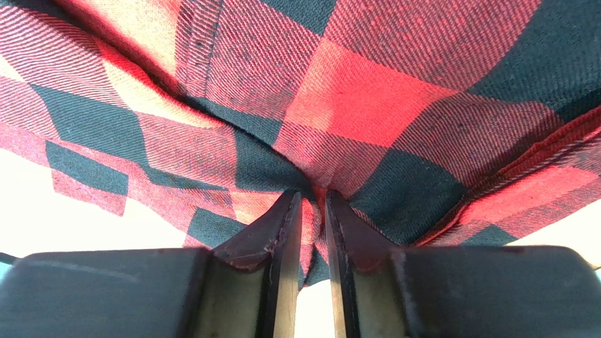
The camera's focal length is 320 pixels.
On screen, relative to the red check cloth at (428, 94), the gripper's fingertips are lower.
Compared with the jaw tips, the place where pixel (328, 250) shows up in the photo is lower.
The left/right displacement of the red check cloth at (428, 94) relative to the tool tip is 3.4 centimeters right.
